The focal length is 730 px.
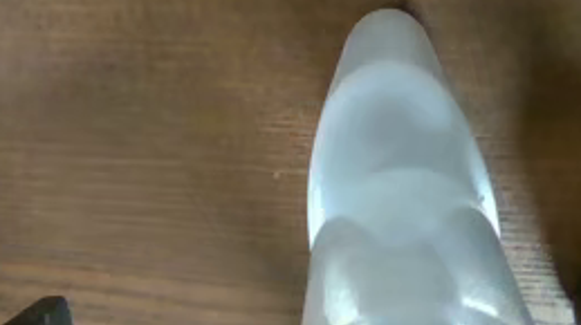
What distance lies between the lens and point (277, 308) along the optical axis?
239mm

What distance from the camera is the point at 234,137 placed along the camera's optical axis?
0.22 metres

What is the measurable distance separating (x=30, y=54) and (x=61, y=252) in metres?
0.07

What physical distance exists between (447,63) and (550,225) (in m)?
0.06

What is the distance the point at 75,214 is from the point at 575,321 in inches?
6.29

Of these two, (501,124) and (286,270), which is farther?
(286,270)

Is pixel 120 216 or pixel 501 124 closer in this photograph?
pixel 501 124

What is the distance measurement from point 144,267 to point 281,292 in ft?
0.15

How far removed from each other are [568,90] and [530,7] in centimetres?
2.7

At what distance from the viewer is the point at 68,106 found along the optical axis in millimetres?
226

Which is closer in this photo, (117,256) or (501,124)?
(501,124)

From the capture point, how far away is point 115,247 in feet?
0.79

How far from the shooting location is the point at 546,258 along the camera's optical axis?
222 mm

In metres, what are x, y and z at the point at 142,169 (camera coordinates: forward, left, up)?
(0.230, 0.046, -0.002)

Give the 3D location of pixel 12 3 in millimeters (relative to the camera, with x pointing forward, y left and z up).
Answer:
(218, 84, 48)

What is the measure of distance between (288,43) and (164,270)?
8.4cm

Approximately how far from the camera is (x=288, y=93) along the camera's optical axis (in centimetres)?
21.6

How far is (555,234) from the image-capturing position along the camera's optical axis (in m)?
0.22

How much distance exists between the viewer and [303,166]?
0.730ft

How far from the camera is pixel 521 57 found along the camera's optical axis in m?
0.20

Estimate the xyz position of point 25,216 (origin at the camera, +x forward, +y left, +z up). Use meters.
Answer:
(0.240, 0.084, -0.017)
